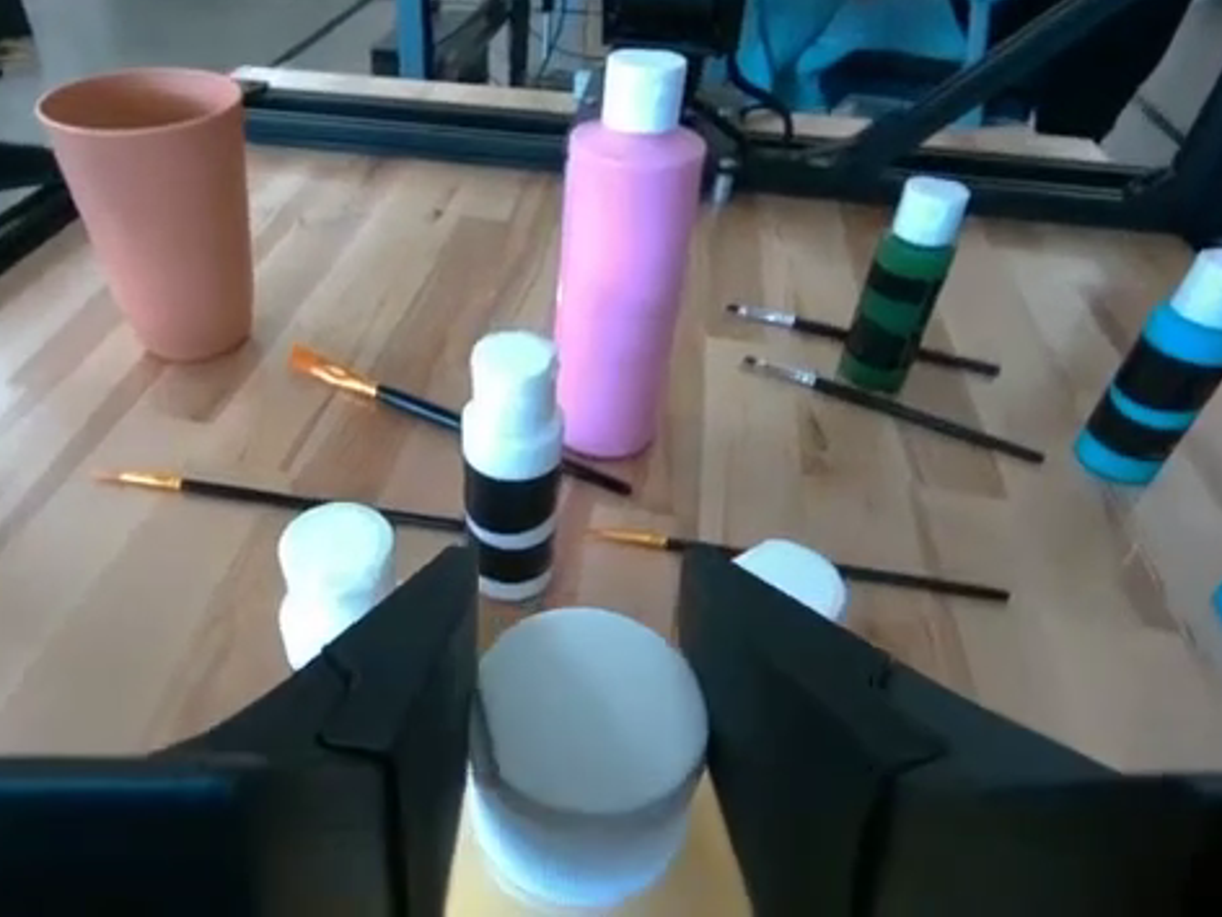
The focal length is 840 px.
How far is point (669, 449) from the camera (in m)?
0.381
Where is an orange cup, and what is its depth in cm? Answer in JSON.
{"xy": [169, 138], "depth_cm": 34.1}
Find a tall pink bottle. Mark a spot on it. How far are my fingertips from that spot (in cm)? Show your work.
Where the fingertips would meet: at (582, 604), depth ≈ 11.0 cm
Tall pink bottle: at (635, 154), depth ≈ 28.8 cm
Forward = object depth - fingertip depth = 28.8 - 11.0 = 17.8 cm
Right of the fingertips ≈ 3.5 cm
Down from the fingertips ≈ -12.4 cm
Total distance = √(forward² + right² + down²) = √(17.8² + 3.5² + (-12.4)²) = 22.0 cm
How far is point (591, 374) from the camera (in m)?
0.350
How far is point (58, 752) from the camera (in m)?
0.273
